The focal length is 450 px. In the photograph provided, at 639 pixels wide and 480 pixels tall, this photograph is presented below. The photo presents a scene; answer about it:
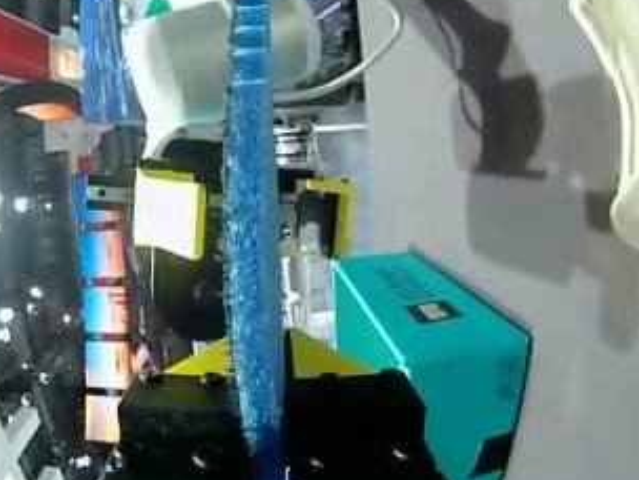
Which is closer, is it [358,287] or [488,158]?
[488,158]

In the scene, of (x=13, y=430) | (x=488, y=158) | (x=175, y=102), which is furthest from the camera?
(x=13, y=430)

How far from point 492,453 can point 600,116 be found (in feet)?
1.229

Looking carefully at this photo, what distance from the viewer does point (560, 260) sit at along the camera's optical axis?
14.52 inches

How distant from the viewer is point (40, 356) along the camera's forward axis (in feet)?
18.809

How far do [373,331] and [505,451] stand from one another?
1.213 feet

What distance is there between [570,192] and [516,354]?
17.6 centimetres

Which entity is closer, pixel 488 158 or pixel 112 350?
pixel 488 158

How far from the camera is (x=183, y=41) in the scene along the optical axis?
0.299 metres

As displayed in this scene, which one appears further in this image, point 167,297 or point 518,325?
point 518,325

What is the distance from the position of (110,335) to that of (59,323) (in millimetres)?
877

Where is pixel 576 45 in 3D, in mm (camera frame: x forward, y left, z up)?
(296, -216, 149)

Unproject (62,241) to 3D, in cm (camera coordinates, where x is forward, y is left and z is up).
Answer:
(636.7, 413.9, -14.6)

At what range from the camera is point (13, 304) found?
17.163 feet

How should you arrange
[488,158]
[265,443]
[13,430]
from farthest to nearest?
[13,430] > [488,158] > [265,443]

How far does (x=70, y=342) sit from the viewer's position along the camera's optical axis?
6.469 metres

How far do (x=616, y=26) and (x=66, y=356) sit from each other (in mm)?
7774

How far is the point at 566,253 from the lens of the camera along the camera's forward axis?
358mm

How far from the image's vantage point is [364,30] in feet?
2.898

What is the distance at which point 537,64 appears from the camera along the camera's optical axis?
0.358 meters

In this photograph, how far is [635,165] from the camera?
169 mm

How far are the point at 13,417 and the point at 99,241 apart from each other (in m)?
3.209

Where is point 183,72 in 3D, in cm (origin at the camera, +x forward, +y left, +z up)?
(30.1, 10.0, 12.2)
